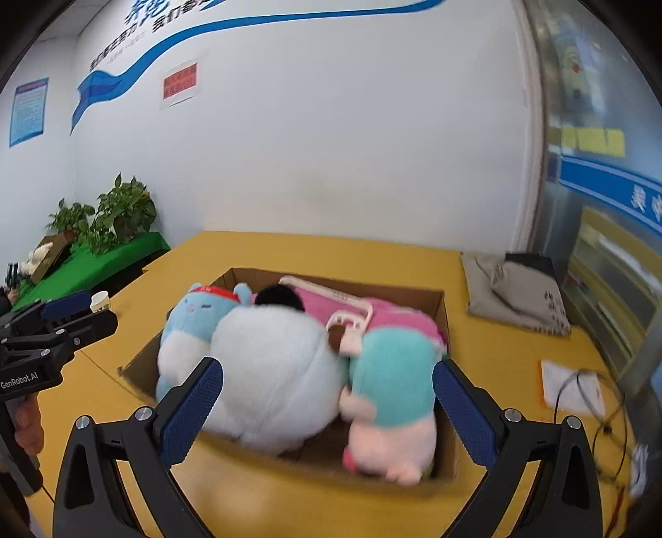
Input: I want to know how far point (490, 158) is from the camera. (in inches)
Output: Roughly 25.5in
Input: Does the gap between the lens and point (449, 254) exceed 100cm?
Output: No
